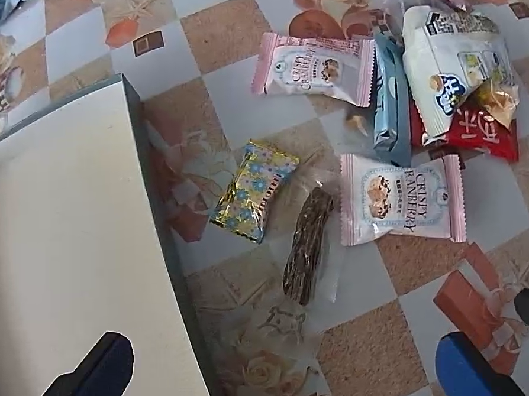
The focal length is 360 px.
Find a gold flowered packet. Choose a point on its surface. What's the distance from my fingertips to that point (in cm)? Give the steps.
Where the fingertips would meet: pixel (282, 326), depth: about 13.1 cm
Gold flowered packet: pixel (254, 198), depth: about 22.1 cm
Ahead = object depth - fingertip depth = 22.1 - 13.1 = 9.0 cm
Right of the fingertips: about -1.8 cm
Down from the fingertips: about -5.5 cm
Distance = sqrt(ahead^2 + right^2 + down^2) = sqrt(9.0^2 + (-1.8)^2 + (-5.5)^2) = 10.7 cm
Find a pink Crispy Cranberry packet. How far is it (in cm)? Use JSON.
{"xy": [401, 198], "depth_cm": 21.1}
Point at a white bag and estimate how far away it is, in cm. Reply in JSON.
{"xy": [454, 59], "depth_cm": 19.1}
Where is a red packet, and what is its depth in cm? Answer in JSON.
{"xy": [479, 130], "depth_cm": 22.2}
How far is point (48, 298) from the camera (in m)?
0.219
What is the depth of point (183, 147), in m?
0.236
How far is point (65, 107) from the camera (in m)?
0.210
